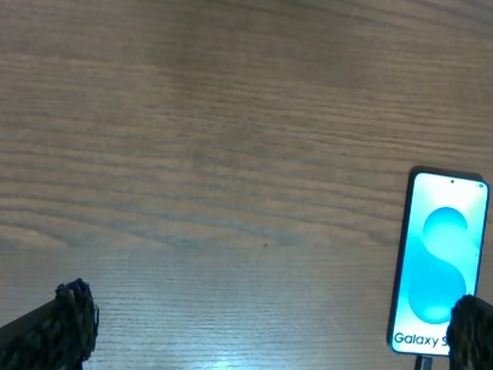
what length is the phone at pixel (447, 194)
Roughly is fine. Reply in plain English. Measured along its longest side, the phone at pixel (447, 194) is about 16 cm.
